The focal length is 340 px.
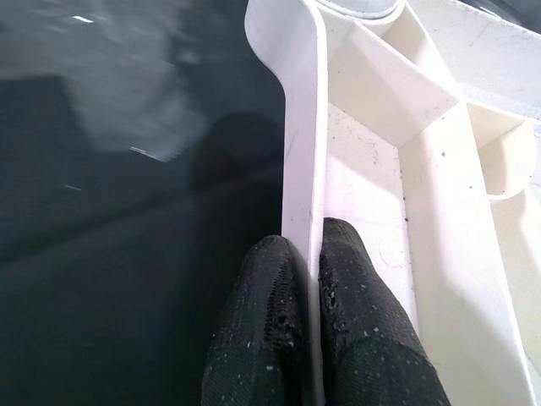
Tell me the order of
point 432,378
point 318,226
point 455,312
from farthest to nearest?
point 455,312 > point 318,226 > point 432,378

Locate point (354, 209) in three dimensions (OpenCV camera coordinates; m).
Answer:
(0.034, 0.005, 0.143)

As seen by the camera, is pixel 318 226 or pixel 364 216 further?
pixel 364 216

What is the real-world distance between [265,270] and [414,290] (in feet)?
0.312

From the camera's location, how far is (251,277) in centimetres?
6.9

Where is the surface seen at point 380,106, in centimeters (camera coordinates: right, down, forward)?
(5.0, -4.1, 15.7)

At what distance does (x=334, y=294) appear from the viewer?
0.065 metres

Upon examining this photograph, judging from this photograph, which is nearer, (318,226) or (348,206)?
(318,226)

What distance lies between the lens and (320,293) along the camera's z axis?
0.232 feet

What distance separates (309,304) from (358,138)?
0.109 metres

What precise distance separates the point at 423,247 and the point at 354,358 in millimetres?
101

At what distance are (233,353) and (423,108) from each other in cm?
14.0

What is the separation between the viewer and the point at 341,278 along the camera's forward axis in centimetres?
6.7

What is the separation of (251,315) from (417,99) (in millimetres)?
130

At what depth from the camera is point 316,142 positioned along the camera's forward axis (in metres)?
0.082

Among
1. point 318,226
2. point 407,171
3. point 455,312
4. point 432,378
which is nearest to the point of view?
point 432,378

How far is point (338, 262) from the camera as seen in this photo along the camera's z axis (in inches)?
2.75

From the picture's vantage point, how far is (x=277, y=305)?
63 millimetres

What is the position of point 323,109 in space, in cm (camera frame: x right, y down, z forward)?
(1.3, -2.1, 8.4)

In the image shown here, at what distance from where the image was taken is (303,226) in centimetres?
8.1

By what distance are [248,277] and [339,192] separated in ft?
0.270

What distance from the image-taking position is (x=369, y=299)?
0.061 metres

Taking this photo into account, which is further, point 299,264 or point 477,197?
point 477,197
